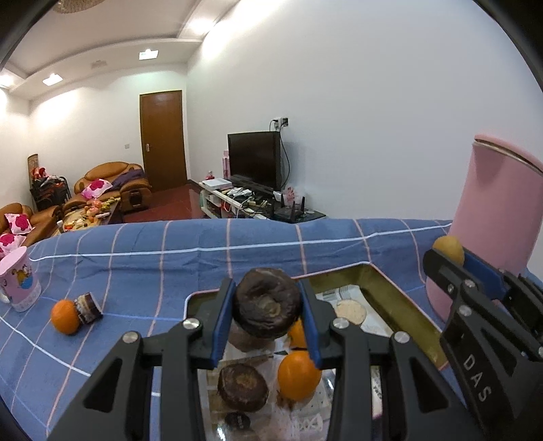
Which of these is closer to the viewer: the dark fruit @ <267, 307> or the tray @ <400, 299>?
It looks like the dark fruit is nearer.

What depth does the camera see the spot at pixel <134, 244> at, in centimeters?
25.2 cm, roughly.

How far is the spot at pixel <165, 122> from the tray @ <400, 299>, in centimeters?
About 447.6 cm apart.

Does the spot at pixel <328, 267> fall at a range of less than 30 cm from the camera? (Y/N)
Y

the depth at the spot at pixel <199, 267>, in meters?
Estimated at 0.241 m.

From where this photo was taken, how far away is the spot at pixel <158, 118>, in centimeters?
I'd say 327.7 cm.

